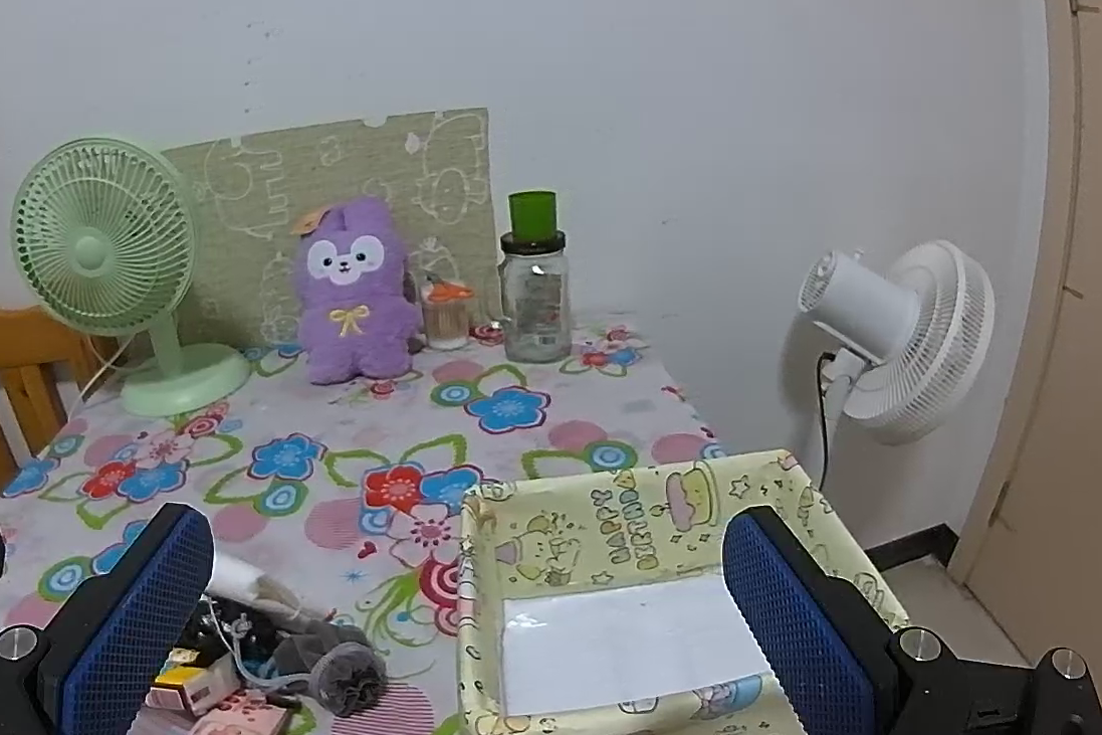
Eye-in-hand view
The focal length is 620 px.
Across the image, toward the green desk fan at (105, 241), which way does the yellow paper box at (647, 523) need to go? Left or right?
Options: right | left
left
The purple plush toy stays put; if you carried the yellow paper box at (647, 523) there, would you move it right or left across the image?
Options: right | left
left
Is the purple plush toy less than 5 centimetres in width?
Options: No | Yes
No
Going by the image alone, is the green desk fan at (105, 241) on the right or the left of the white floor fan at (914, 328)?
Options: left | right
left
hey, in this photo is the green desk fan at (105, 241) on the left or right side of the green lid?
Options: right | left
left
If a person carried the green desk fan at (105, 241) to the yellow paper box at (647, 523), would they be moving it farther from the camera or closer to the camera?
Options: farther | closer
closer
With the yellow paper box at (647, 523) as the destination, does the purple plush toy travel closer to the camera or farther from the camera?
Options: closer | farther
closer
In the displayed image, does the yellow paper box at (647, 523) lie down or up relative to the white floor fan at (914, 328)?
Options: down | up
down
